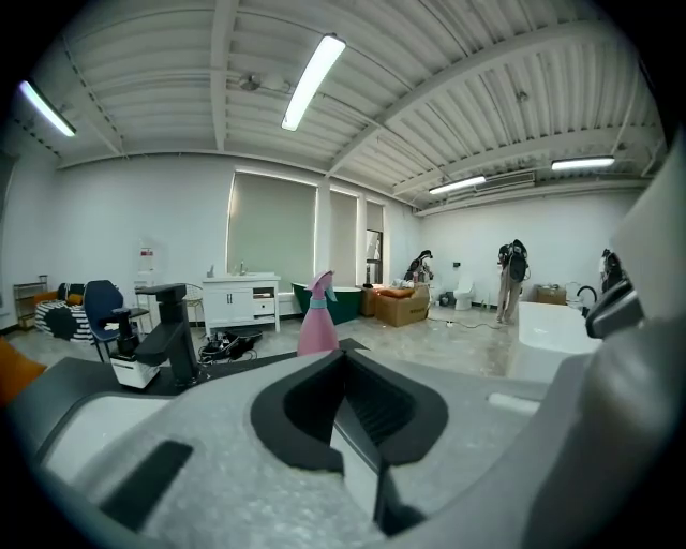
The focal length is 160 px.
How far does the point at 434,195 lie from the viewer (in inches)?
150.29

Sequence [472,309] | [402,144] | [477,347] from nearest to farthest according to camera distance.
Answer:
[477,347] → [402,144] → [472,309]

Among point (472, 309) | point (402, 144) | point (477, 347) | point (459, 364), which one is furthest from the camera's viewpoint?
point (472, 309)

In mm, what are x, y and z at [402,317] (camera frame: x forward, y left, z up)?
(2500, -959, -760)

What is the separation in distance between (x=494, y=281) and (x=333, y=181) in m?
4.419

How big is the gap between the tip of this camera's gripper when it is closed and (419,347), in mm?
2092

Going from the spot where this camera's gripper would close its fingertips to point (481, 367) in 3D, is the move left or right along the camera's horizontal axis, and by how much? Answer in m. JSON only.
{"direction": "right", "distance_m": 1.406}

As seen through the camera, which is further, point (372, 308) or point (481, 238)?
point (481, 238)

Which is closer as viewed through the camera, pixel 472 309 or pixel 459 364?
pixel 459 364

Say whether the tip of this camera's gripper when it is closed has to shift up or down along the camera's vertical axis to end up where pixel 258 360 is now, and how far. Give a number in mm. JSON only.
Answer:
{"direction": "down", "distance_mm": 146}

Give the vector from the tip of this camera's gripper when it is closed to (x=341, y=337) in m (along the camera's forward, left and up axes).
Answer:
(2.008, 0.039, -0.847)

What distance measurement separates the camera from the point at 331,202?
10.712 feet

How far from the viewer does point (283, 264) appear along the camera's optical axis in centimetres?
283.2

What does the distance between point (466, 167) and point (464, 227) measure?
1.938 metres

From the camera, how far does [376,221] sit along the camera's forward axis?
401.2 centimetres

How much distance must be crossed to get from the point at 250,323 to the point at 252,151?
266.1cm

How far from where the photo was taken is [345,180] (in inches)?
131.28

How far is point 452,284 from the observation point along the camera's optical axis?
13.096 feet

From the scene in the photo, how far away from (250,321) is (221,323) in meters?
0.387

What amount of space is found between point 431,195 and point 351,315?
149.03 inches

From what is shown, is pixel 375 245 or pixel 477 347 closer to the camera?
pixel 477 347

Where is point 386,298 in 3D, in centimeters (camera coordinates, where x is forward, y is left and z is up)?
(265.7, -72.0, -45.9)

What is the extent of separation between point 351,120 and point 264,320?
9.964 feet

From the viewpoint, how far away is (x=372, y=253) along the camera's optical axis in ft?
13.527

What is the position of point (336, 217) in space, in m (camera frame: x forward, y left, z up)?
(3.339, 0.163, 1.159)

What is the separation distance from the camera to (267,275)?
2349 millimetres

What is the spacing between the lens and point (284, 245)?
2.819 m
